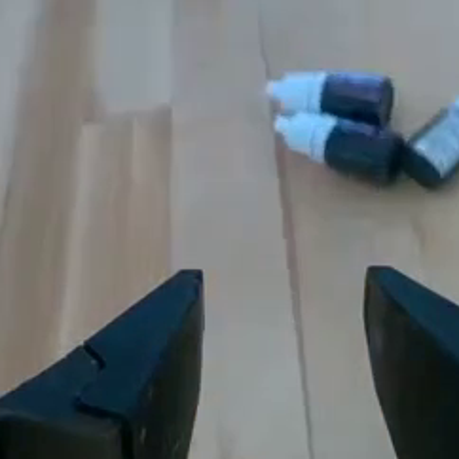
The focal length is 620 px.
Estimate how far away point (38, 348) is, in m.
0.226
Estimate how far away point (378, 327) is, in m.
0.095
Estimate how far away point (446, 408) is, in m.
0.072
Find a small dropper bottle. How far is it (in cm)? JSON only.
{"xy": [355, 146], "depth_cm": 21.2}
